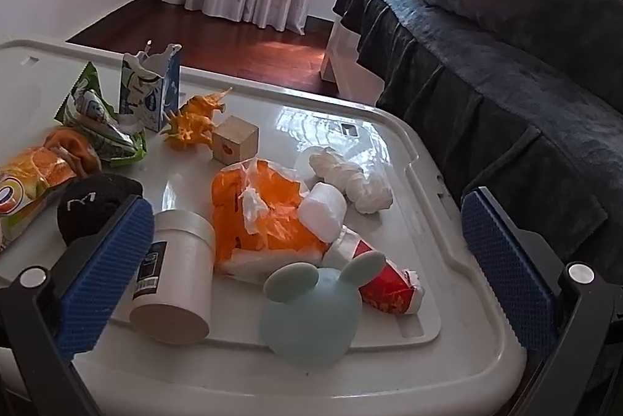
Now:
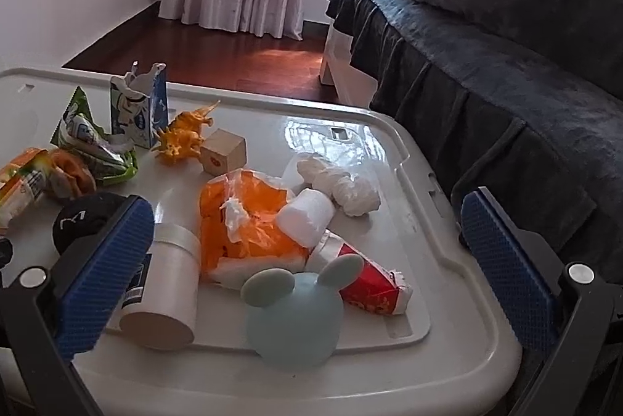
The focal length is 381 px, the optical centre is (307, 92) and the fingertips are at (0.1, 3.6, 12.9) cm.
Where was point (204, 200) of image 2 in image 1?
[217, 188]
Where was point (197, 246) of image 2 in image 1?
[212, 236]
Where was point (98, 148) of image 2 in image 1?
[108, 127]
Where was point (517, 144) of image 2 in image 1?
[531, 151]
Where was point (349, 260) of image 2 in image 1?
[372, 257]
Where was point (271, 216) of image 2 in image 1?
[286, 209]
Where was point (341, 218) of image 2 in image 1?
[353, 215]
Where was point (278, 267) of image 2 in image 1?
[302, 261]
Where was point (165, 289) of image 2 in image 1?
[180, 280]
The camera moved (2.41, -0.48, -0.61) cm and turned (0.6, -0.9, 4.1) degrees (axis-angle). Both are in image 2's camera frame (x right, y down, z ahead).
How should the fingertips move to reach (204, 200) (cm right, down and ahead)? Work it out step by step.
Match in image 1: (217, 188)
Lens distortion: too large to triangulate
Depth by eye ≈ 30.2 cm
Right of the camera ≈ -8.6 cm
Down from the camera ≈ 9.0 cm
From the fingertips = (right, down, depth) − fingertips = (-8.6, 9.0, 30.2) − (0.1, 3.6, 12.9) = (-8.7, 5.4, 17.3) cm
If I closed now, would that point be between the fingertips? no
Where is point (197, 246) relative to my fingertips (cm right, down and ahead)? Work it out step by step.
Match in image 1: (212, 236)
Lens distortion: too large to triangulate
Depth by eye ≈ 23.7 cm
Right of the camera ≈ -7.5 cm
Down from the camera ≈ 10.5 cm
From the fingertips = (right, down, depth) − fingertips = (-7.5, 10.5, 23.7) − (0.1, 3.6, 12.9) = (-7.6, 6.9, 10.8) cm
If I closed now, would that point be between the fingertips? no
